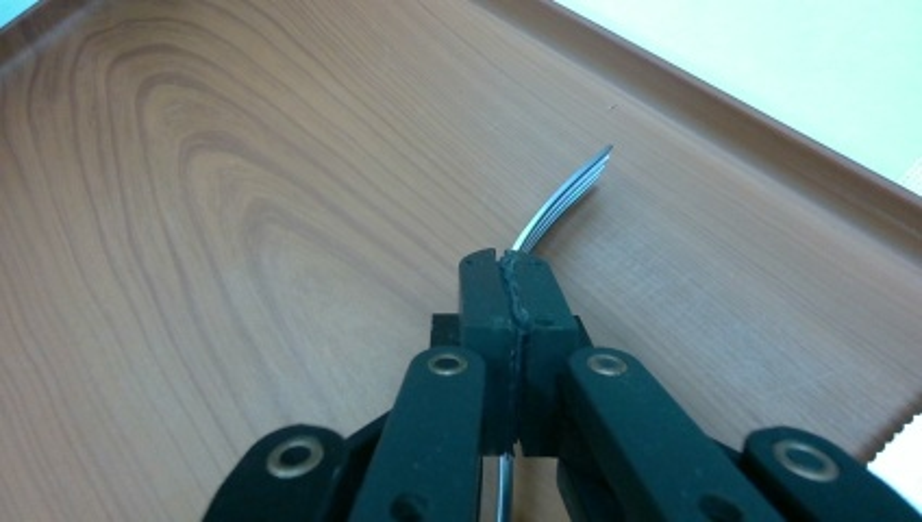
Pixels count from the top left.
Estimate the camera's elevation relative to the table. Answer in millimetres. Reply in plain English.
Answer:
The camera is at 127 mm.
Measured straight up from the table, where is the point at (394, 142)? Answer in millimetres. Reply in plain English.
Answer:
Its height is 0 mm.
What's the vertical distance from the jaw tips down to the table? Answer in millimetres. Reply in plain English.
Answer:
The tips are 21 mm up.
